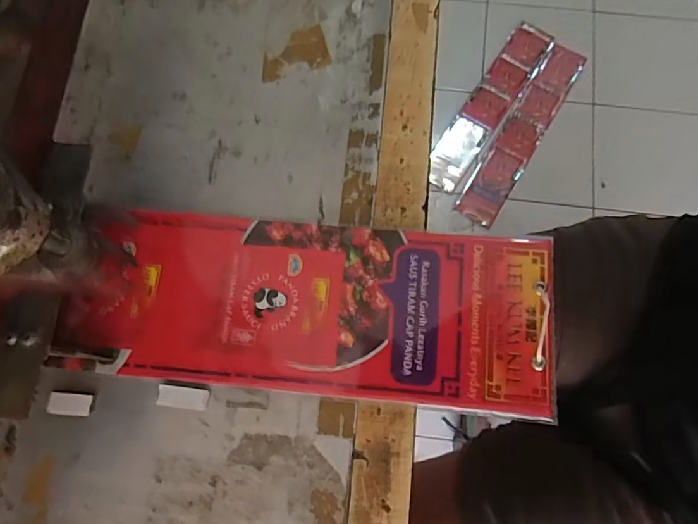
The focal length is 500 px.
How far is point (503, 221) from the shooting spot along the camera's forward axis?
1287mm

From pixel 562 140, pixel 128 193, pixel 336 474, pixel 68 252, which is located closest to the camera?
pixel 68 252

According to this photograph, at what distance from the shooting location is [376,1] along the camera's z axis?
372 millimetres

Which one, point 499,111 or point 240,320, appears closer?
point 240,320

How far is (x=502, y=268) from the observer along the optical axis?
304 millimetres

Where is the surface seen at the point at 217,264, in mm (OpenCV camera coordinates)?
(-84, 2, 314)

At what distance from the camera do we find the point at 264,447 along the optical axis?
0.948 ft

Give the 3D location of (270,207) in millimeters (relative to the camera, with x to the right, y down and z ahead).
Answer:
(-51, -36, 326)

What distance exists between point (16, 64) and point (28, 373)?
6.38 inches

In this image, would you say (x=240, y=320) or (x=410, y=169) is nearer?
(x=240, y=320)

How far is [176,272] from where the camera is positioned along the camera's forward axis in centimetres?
31.6

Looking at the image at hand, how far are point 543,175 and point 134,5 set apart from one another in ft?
3.831

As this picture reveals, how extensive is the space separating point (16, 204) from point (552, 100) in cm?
144.8

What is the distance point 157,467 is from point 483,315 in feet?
0.692

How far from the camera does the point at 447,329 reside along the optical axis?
0.979ft

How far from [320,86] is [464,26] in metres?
1.257

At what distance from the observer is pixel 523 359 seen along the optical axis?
0.955 ft

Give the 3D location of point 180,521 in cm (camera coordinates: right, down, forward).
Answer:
(-9.5, 14.6, 27.9)

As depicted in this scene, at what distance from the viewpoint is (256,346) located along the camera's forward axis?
30.0 cm

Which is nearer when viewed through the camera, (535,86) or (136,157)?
(136,157)

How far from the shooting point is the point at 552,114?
1.366m

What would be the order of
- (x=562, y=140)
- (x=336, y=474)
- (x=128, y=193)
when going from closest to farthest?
(x=336, y=474) < (x=128, y=193) < (x=562, y=140)

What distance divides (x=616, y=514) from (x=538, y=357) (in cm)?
29.8
